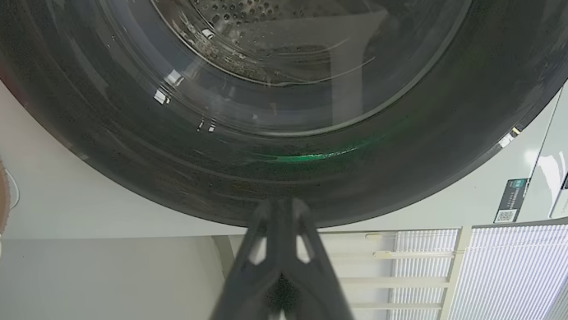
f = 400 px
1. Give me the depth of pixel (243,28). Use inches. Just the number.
15.5
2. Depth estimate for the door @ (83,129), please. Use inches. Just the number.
14.3
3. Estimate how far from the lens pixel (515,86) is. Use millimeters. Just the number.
321
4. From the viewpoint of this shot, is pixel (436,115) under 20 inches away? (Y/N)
Y
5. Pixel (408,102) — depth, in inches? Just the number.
14.9
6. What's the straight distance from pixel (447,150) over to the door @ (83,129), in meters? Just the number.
0.333
